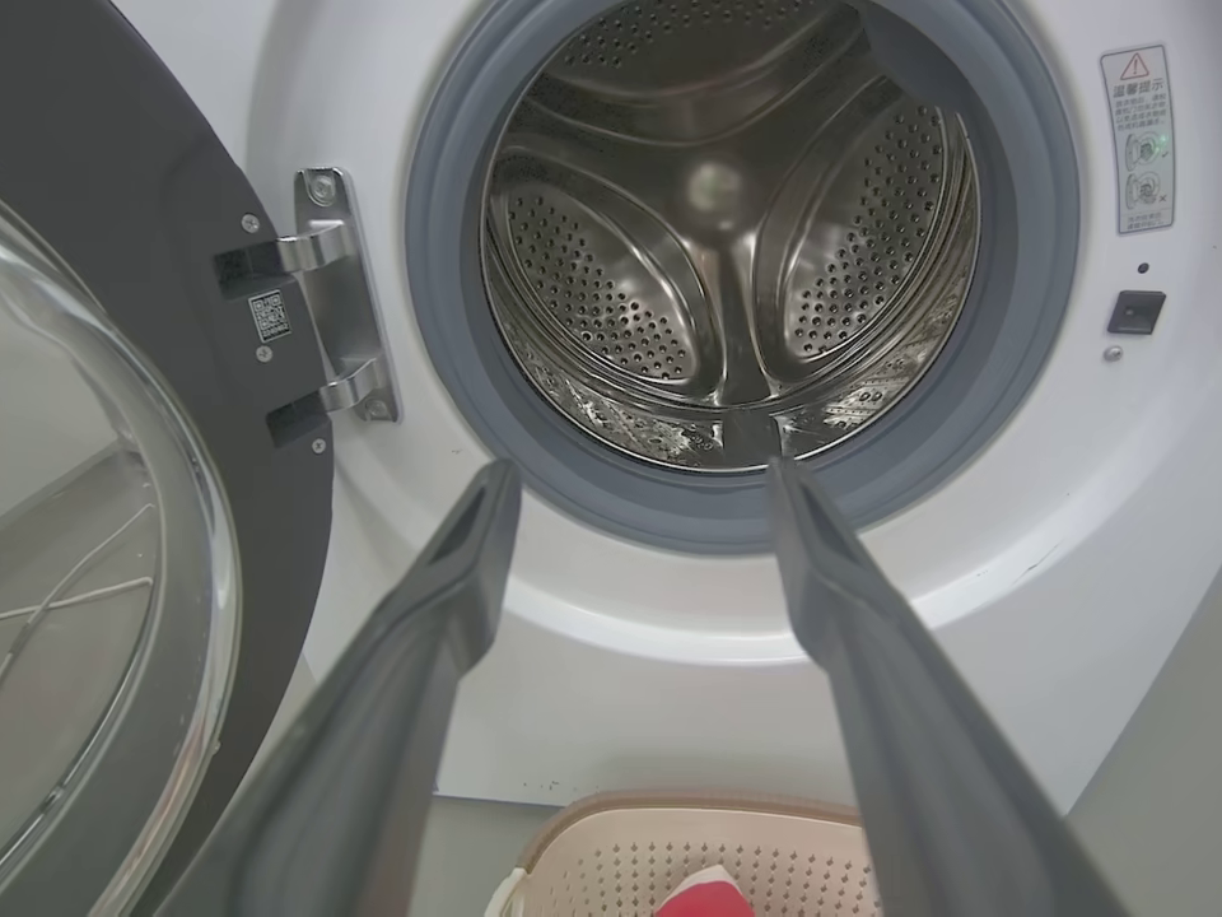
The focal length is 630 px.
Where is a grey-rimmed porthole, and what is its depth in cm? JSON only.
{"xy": [593, 186], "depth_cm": 67.7}
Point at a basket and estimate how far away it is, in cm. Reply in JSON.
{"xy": [628, 842], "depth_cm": 45.5}
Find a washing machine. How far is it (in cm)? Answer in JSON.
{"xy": [299, 256], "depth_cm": 30.2}
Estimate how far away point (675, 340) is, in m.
0.763
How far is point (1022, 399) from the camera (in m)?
0.351
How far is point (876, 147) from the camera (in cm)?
64.7
